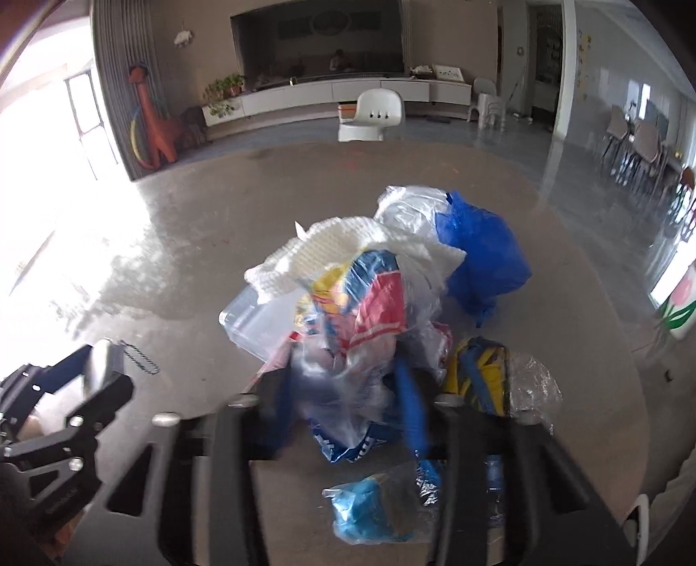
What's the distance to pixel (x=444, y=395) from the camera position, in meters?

0.079m

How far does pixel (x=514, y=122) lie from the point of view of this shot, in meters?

2.471m

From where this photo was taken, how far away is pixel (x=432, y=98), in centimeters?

200.9cm

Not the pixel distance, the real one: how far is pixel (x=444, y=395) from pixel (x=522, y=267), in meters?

0.150m

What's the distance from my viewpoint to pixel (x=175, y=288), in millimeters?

250mm

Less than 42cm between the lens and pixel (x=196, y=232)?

Yes

